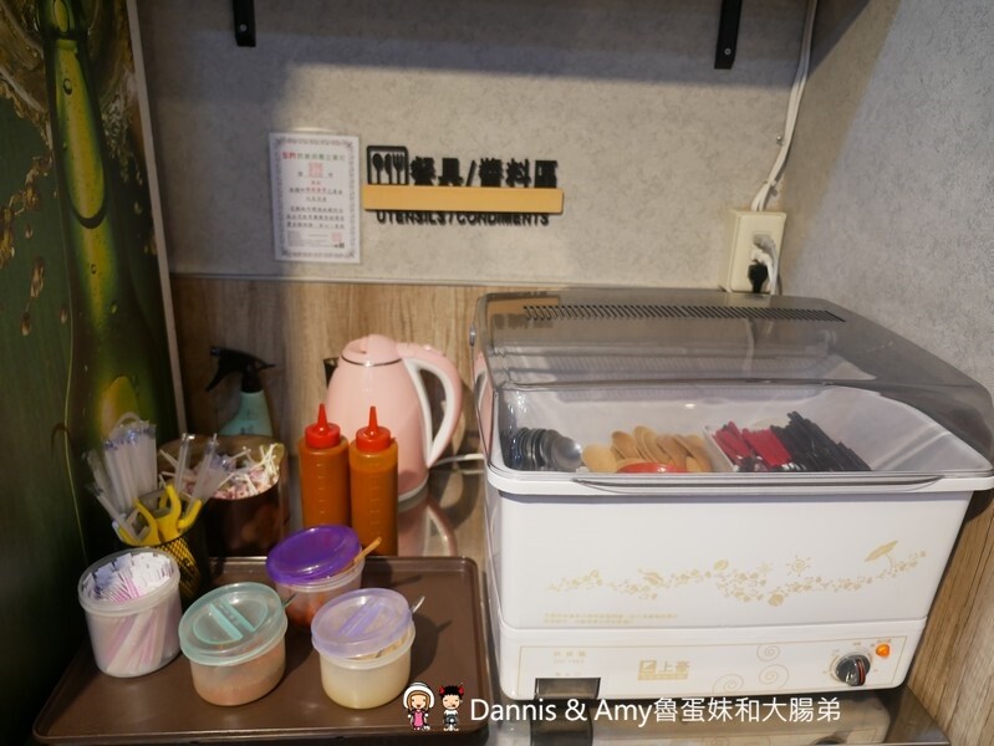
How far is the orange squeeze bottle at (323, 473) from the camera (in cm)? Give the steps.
Edge pixels: (321, 404), (325, 525)
Actual size ≈ 16.5 cm
Apparent size = sqrt((325 - 321)^2 + (525 - 404)^2) = 121 px
Focal length ≈ 690 px
Depth = focal length * actual size / apparent size = 690 * 16.5 / 121 = 94.1 cm
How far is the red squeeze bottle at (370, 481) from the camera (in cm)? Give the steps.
Edge pixels: (373, 406), (372, 552)
Actual size ≈ 19.8 cm
Apparent size = sqrt((373 - 372)^2 + (552 - 406)^2) = 146 px
Depth = focal length * actual size / apparent size = 690 * 19.8 / 146 = 93.6 cm
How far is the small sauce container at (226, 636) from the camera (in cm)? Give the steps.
Edge pixels: (233, 583), (232, 706)
Actual size ≈ 13.2 cm
Apparent size = sqrt((233 - 232)^2 + (706 - 583)^2) = 123 px
Depth = focal length * actual size / apparent size = 690 * 13.2 / 123 = 74.0 cm
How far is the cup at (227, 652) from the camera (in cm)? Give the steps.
Edge pixels: (233, 583), (233, 706)
Actual size ≈ 13.2 cm
Apparent size = 706 - 583 = 123 px
Depth = focal length * actual size / apparent size = 690 * 13.2 / 123 = 74.0 cm
